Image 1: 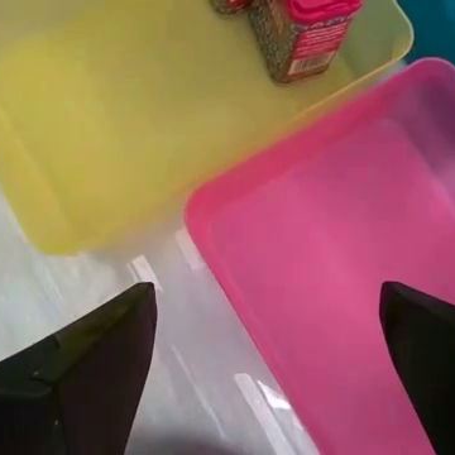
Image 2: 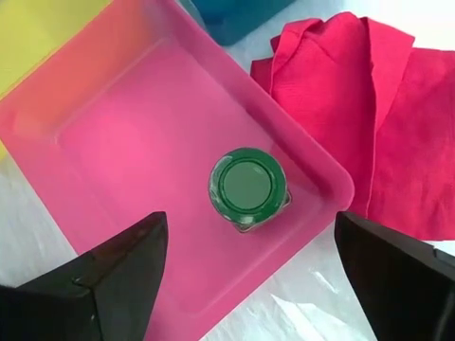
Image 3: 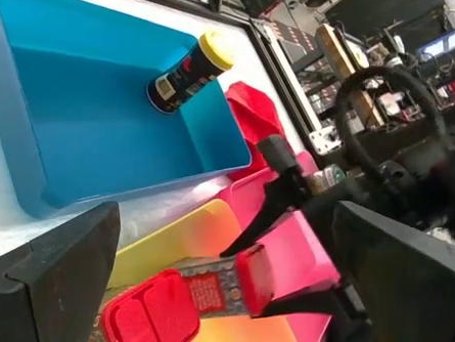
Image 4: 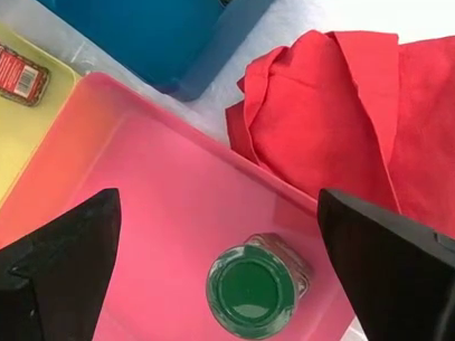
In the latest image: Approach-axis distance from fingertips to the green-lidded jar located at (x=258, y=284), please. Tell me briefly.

About 4.5 cm.

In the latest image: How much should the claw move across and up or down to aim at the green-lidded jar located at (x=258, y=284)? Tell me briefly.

2.4 cm to the right and 7.1 cm down.

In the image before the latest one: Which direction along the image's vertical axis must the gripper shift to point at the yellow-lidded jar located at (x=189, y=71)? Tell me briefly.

In the picture, up.

